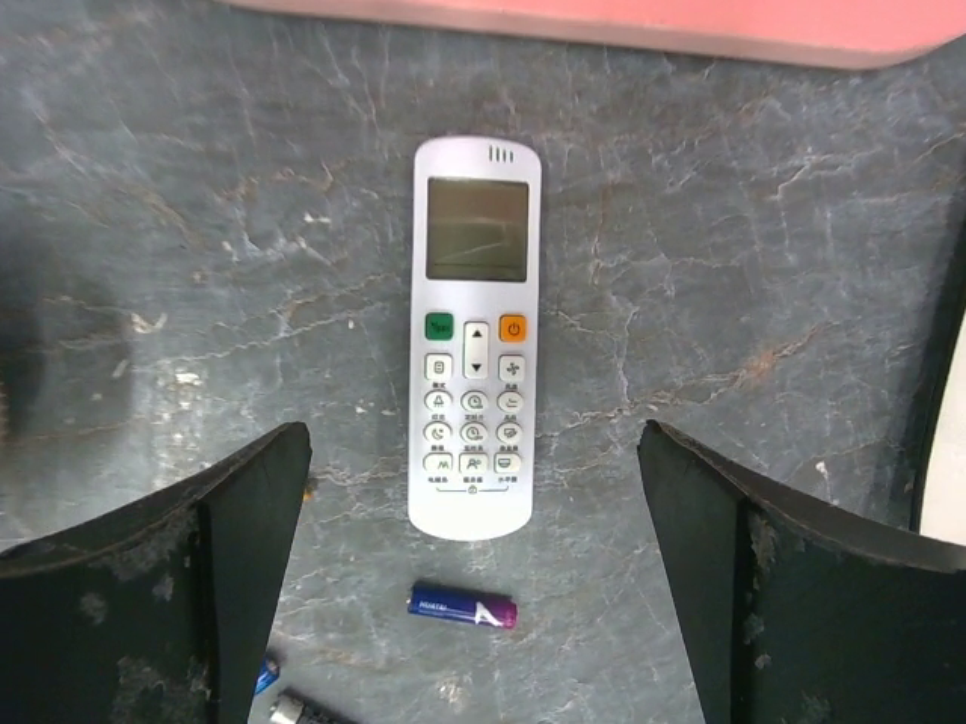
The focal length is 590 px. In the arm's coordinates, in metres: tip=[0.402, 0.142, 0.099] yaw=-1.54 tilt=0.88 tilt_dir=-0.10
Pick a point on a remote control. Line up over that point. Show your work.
Remote control: pixel (471, 337)
Where the gripper would land: (447, 411)
Error right in the picture ≈ 0.009 m
Error up in the picture ≈ 0.027 m
Picture right, in the arm's axes = (cos(yaw), sin(yaw)) = (cos(-1.54), sin(-1.54)) = (0.031, -1.000)
Picture up, in the arm's axes = (-sin(yaw), cos(yaw)) = (1.000, 0.031)
Move = error right × picture right + error up × picture up = 0.009 × (0.031, -1.000) + 0.027 × (1.000, 0.031) = (0.027, -0.008) m
Target = tip + move = (0.402, 0.142) + (0.027, -0.008) = (0.429, 0.134) m
Length of the move = √(0.027² + (-0.008)²) = 0.028 m
Lined up to begin with (within 0.02 m)? 0.028 ≥ 0.02, so no
